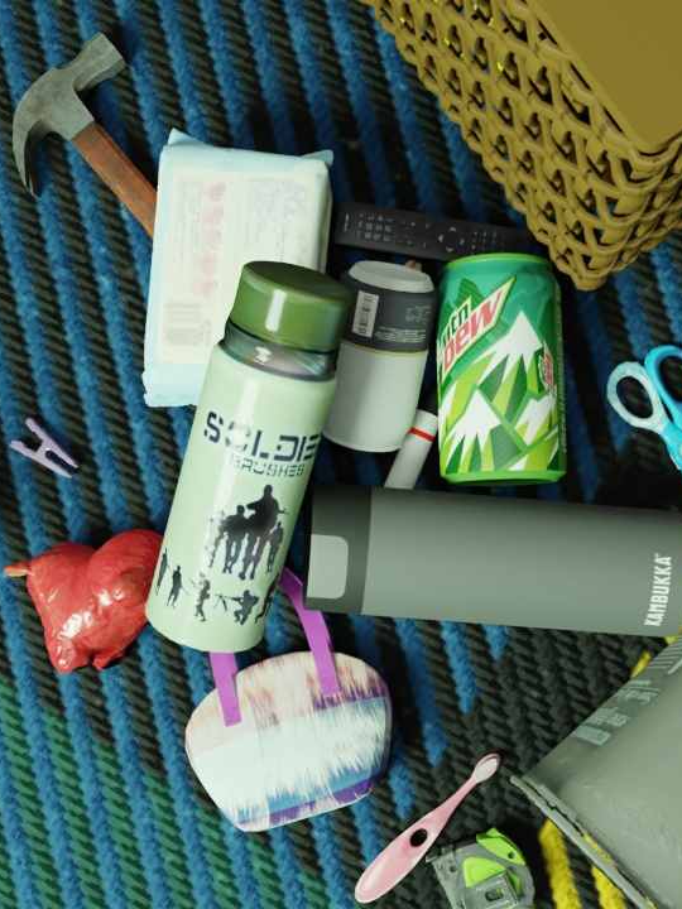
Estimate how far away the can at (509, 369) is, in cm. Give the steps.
Edges: (497, 253), (503, 485)
Actual span across the view ≈ 15.3 cm
Span in the image = √((503 − 497)² + (485 − 253)²) = 232 px
Focal length ≈ 1160 px
Depth = focal length × actual span / span in the image = 1160 × 15.3 / 232 = 76.5 cm
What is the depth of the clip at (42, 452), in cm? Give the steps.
Edges: (14, 440), (72, 477)
Actual span across the view ≈ 4.8 cm
Span in the image = √((72 − 14)² + (477 − 440)²) = 69 px
Depth = focal length × actual span / span in the image = 1160 × 4.8 / 69 = 80.7 cm
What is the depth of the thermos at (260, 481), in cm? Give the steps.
Edges: (302, 267), (193, 649)
Actual span across the view ≈ 23.9 cm
Span in the image = √((302 − 193)² + (649 − 267)²) = 397 px
Depth = focal length × actual span / span in the image = 1160 × 23.9 / 397 = 69.8 cm
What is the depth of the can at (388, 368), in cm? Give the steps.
Edges: (393, 263), (370, 453)
Actual span across the view ≈ 12.6 cm
Span in the image = √((393 − 370)² + (453 − 263)²) = 191 px
Depth = focal length × actual span / span in the image = 1160 × 12.6 / 191 = 76.5 cm
